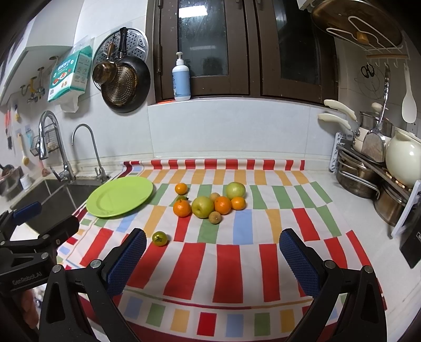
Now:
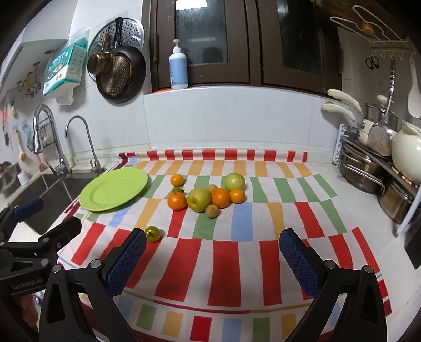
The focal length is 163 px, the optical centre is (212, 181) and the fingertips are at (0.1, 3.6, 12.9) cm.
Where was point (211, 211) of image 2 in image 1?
[214, 217]
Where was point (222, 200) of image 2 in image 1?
[224, 208]
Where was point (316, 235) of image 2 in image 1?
[312, 239]
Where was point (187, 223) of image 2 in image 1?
[192, 229]
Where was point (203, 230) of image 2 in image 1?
[207, 235]
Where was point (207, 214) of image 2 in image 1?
[210, 220]
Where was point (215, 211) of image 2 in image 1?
[218, 218]
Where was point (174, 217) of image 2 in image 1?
[179, 223]
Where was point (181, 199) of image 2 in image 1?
[186, 206]
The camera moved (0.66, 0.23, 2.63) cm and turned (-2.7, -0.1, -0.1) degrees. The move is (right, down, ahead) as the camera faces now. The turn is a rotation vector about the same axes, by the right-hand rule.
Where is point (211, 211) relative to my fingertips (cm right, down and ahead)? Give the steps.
In image 1: (214, 217)
Lens distortion: small
Without the rotation = (214, 217) rotated by (2.7, 0.1, 0.1) degrees = (214, 209)
Shift in x = 214 - 211 = 3 px, too small to triangulate
Depth ~ 31.0 cm
Right of the camera = (x - centre x) * depth / focal length = (211 - 212) * 31.0 / 163 = -0.2 cm
Down from the camera = (y - centre y) * depth / focal length = (211 - 181) * 31.0 / 163 = 5.7 cm
Offset = (right, down, depth) - fingertips = (-0.2, 5.7, 31.0) - (0.1, 3.6, 12.9) = (-0.3, 2.1, 18.1) cm
Between the fingers? no
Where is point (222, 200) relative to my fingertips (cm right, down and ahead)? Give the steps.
In image 1: (224, 208)
Lens distortion: small
Without the rotation = (224, 208) rotated by (2.7, 0.1, 0.1) degrees = (224, 200)
Shift in x = 224 - 222 = 2 px, too small to triangulate
Depth ~ 33.1 cm
Right of the camera = (x - centre x) * depth / focal length = (222 - 212) * 33.1 / 163 = 2.0 cm
Down from the camera = (y - centre y) * depth / focal length = (200 - 181) * 33.1 / 163 = 3.9 cm
Offset = (right, down, depth) - fingertips = (2.0, 3.9, 33.1) - (0.1, 3.6, 12.9) = (1.9, 0.3, 20.2) cm
Between the fingers? no
